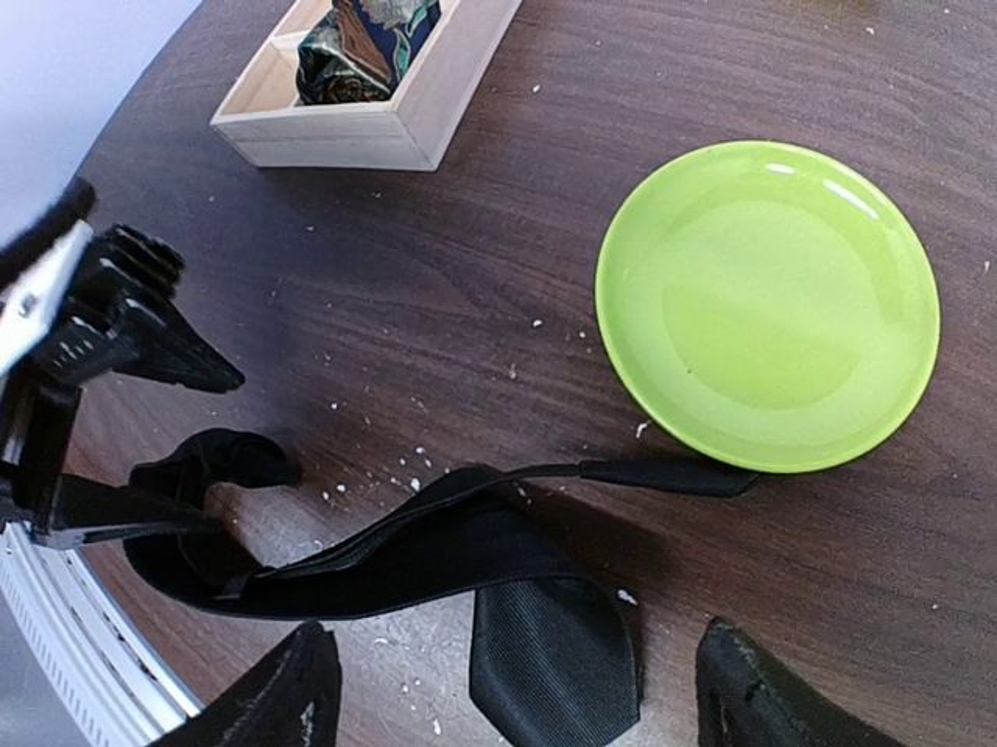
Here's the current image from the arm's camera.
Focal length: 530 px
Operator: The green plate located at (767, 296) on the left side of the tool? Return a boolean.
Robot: False
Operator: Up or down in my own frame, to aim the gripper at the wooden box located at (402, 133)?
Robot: For pointing at the wooden box located at (402, 133), the required vertical shift in the tool frame is up.
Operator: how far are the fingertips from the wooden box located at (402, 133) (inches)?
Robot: The fingertips are 9.7in from the wooden box located at (402, 133).
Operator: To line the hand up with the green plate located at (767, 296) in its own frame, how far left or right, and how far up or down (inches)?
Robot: The alignment correction needed for the green plate located at (767, 296) in the gripper frame is 4.3in to the right and 1.3in up.
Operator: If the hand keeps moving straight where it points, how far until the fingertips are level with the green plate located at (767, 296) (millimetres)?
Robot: Something like 141mm.
